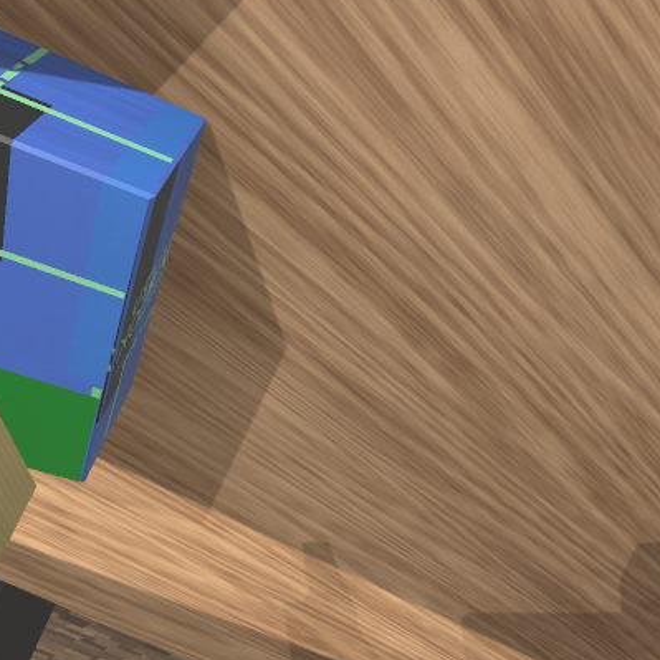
Relative to the jaws, the side-to-side position of the box seen at (22, 224) is 2.6 inches to the left.
Straight-line range from the fingertips to point (550, 111): 3.4 inches.
Distance from the fingertips to point (63, 118): 3.4 inches.
The axial distance from the jaws to the box seen at (22, 224) is 1.7 inches.
The gap between the jaw tips and point (359, 151) is about 3.1 inches.
